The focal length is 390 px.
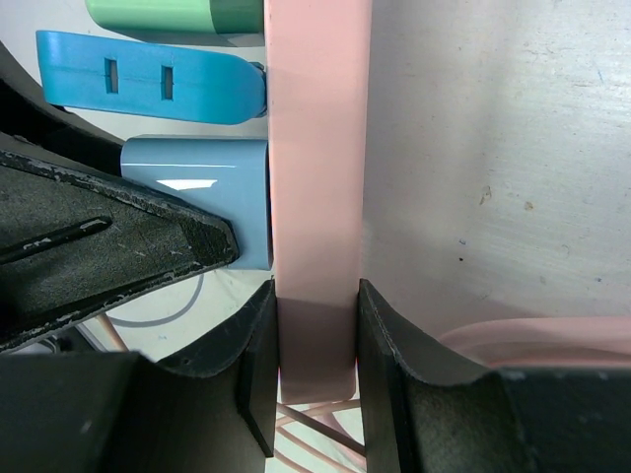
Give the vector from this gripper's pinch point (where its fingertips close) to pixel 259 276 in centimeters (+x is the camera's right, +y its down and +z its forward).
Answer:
(-3.7, 0.2, 8.4)

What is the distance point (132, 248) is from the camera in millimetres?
111

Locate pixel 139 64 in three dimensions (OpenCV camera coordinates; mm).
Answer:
(-47, -45, 97)

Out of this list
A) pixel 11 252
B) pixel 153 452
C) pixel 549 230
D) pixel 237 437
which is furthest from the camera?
pixel 549 230

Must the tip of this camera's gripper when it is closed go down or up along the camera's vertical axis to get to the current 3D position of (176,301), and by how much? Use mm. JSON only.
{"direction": "down", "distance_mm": 28}

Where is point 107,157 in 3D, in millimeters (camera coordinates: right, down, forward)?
(-74, -30, 133)

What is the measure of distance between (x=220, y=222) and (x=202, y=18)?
5.7 centimetres

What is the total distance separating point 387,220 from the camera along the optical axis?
0.170 m

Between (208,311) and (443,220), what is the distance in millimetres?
190

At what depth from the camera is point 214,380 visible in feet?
0.180

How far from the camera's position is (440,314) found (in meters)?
0.162

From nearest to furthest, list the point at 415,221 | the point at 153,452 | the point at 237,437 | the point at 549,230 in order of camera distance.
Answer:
the point at 153,452 < the point at 237,437 < the point at 549,230 < the point at 415,221

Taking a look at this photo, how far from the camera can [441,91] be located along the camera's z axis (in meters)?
0.146

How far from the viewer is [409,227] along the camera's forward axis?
16.4 centimetres

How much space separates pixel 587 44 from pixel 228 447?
0.472ft

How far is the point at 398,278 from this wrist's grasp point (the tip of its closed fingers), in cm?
4.1

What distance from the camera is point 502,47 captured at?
13.0 centimetres

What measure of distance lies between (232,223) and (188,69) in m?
0.043

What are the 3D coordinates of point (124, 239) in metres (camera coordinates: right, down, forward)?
(-0.057, -0.001, 0.110)

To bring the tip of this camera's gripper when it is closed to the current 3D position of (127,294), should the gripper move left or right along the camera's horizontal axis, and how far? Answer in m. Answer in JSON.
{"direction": "left", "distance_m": 0.056}

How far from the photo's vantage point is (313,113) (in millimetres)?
110

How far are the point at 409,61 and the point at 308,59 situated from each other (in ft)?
0.206

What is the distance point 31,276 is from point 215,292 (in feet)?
0.530

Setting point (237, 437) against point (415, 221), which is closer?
point (237, 437)

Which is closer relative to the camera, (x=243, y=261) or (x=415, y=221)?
(x=243, y=261)

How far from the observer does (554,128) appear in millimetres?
124

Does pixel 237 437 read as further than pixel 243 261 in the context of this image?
No
